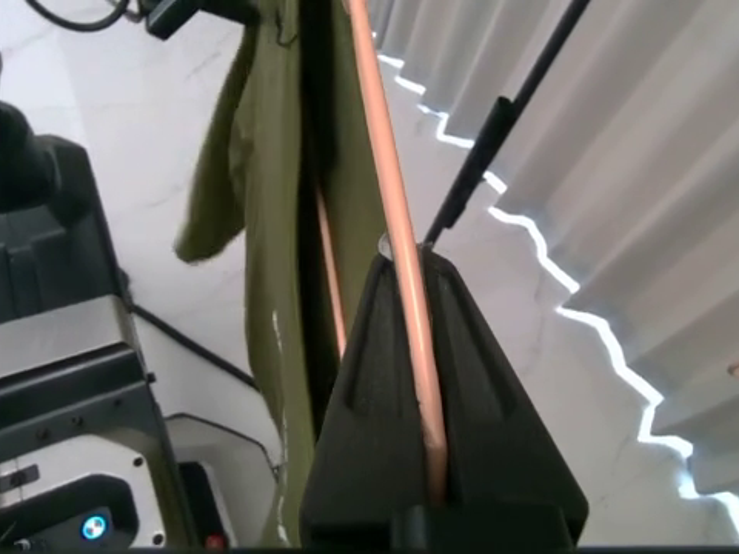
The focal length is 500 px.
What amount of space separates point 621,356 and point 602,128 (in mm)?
658

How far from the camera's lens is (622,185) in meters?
1.330

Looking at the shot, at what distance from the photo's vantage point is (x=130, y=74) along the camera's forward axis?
1.620 meters

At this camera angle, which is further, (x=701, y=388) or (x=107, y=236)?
(x=701, y=388)

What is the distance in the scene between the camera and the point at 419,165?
5.685 ft

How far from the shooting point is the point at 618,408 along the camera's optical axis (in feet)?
4.519

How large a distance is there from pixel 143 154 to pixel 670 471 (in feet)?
5.638

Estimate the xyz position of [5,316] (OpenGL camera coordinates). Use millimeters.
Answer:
(-313, -34, -420)

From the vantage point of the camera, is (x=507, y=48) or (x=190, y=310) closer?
(x=190, y=310)

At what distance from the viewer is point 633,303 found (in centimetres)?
141.8

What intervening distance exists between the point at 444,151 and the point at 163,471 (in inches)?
62.67

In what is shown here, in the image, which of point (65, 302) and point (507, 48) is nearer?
point (65, 302)

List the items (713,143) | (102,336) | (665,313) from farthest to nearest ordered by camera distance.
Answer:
(665,313) > (713,143) > (102,336)

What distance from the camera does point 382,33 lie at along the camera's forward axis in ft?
6.456

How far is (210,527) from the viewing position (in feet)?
2.519

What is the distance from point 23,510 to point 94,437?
0.212 ft

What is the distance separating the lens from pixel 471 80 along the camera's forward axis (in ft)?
5.458

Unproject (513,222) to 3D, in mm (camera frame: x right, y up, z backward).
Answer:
(485, 186, -1679)

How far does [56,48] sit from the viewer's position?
160.7cm

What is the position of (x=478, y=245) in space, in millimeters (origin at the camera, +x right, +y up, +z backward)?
(346, 103, -1593)

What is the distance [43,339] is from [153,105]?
1365mm

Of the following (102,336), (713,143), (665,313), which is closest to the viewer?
(102,336)

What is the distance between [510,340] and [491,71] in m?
0.877
